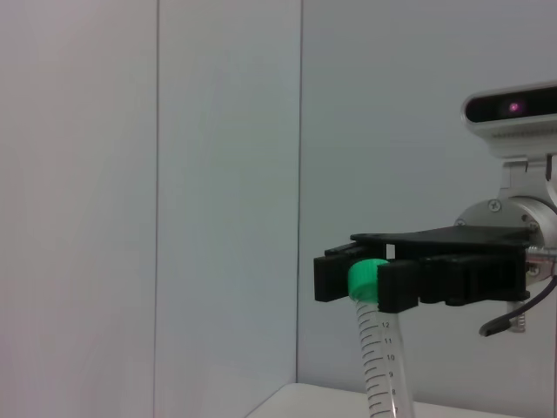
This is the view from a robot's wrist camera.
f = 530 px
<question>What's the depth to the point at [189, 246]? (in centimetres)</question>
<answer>Close to 60.6cm.</answer>
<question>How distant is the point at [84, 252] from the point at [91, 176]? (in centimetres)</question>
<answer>About 6.7cm, straight-line.</answer>
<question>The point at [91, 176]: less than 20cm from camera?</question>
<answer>no</answer>
